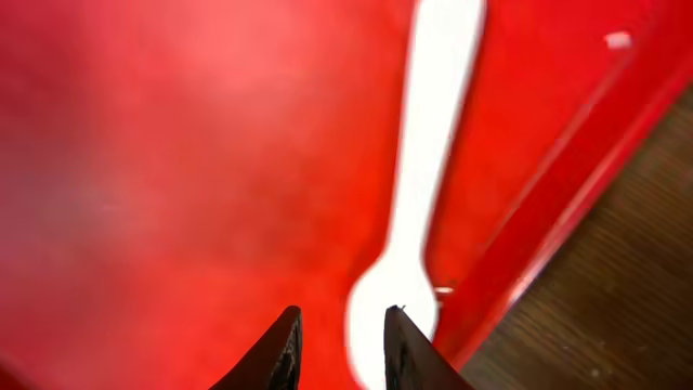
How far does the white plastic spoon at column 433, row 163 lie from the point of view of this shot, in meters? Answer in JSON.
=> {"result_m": 0.133}
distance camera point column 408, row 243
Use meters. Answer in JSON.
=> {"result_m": 0.135}
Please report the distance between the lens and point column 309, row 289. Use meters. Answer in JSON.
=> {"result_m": 0.156}
